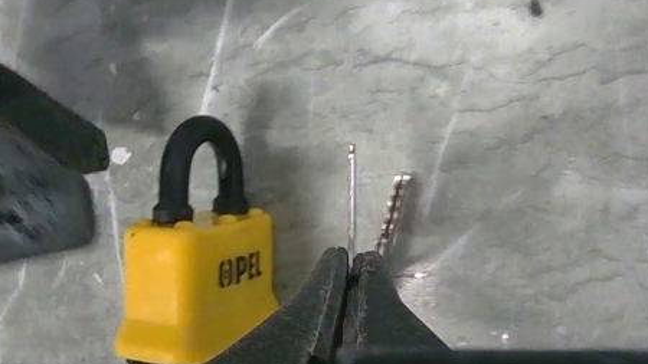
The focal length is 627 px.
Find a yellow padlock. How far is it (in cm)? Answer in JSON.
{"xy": [193, 282], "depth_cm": 15.3}
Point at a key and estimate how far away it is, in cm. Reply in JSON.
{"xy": [352, 196], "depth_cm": 18.2}
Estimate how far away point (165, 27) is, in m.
0.195
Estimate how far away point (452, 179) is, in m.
0.171
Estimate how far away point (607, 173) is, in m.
0.158
